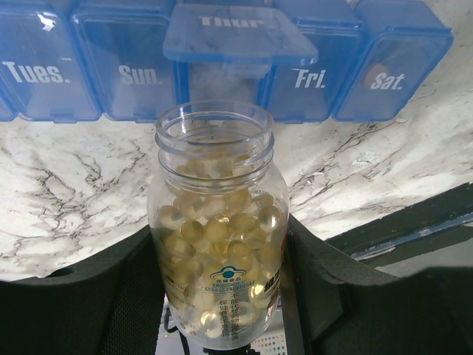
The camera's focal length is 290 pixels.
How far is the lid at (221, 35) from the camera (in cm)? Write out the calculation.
Physical size ≈ 2.7 cm
Edge pixels: (167, 33), (307, 39)
Size in pixels = √((307 − 167)² + (39 − 33)²) = 140 px
Depth = focal length × physical size / size in pixels = 290 × 2.7 / 140 = 5.6 cm
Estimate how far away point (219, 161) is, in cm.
8.6
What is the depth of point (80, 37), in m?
0.079
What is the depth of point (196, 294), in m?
0.099
